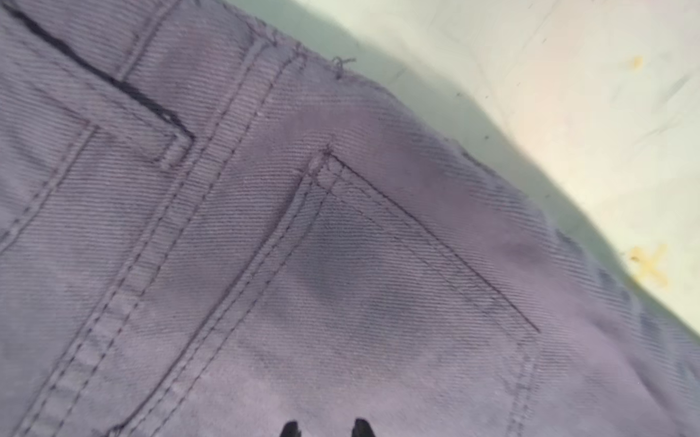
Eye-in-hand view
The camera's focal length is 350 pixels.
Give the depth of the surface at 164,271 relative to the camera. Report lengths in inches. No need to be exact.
4 inches
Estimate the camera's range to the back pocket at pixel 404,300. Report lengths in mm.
132 millimetres
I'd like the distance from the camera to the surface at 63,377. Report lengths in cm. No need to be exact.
11 centimetres
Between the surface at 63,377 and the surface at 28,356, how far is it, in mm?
13 millimetres
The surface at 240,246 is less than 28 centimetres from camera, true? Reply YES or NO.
YES
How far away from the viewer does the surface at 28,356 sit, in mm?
107 millimetres
